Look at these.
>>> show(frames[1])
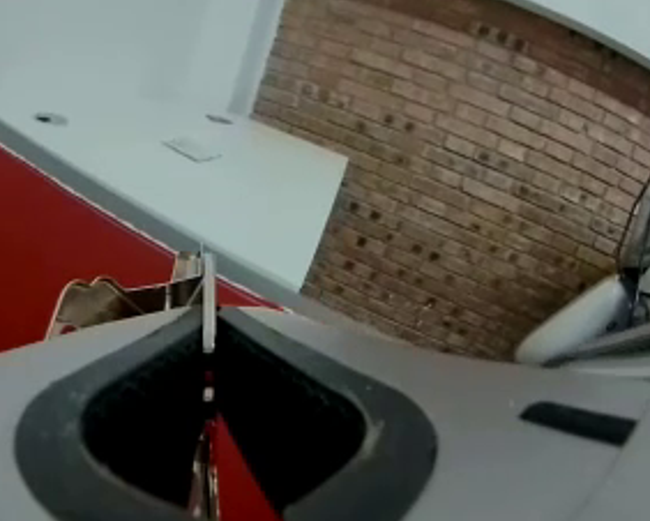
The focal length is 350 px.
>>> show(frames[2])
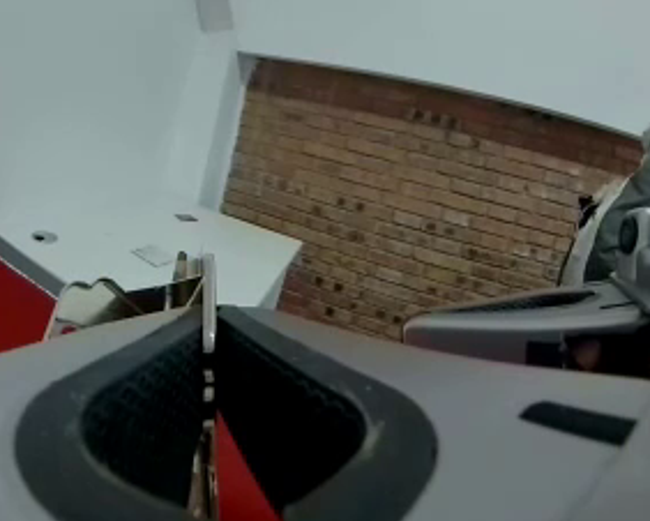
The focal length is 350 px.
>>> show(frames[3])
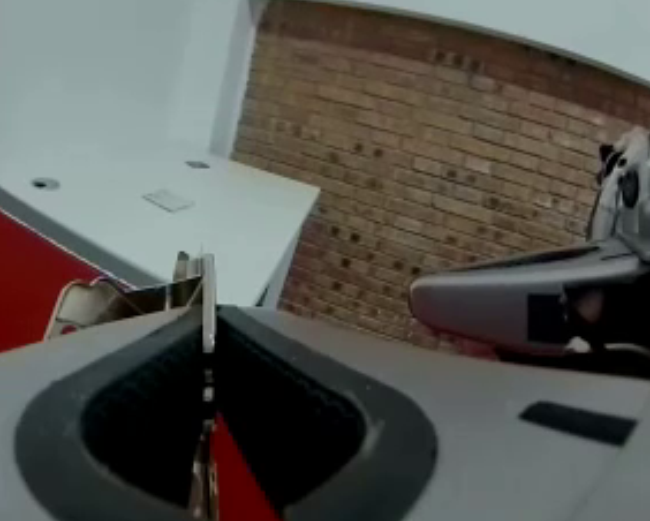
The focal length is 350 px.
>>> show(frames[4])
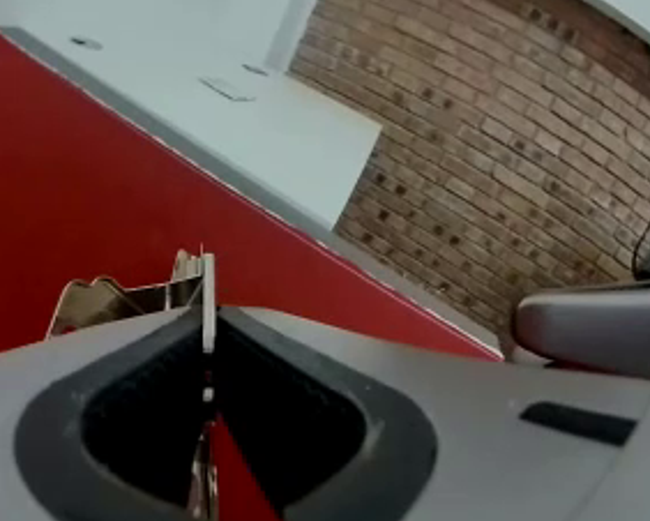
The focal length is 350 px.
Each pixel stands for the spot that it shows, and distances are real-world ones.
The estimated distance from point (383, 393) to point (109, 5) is three feet.
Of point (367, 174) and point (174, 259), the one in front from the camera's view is point (174, 259).
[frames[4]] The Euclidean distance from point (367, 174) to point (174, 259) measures four feet.
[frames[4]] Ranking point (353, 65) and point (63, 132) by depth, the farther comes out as point (353, 65).
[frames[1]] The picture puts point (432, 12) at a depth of four feet.
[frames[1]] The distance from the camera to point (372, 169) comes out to four feet.
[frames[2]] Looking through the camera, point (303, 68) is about four feet away.
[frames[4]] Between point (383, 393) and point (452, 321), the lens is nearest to point (383, 393).
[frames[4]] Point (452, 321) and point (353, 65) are four feet apart.
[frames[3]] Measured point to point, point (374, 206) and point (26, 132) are four feet apart.
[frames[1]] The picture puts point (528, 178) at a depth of four feet.
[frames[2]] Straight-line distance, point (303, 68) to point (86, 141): three feet.
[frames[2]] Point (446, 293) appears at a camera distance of five feet.
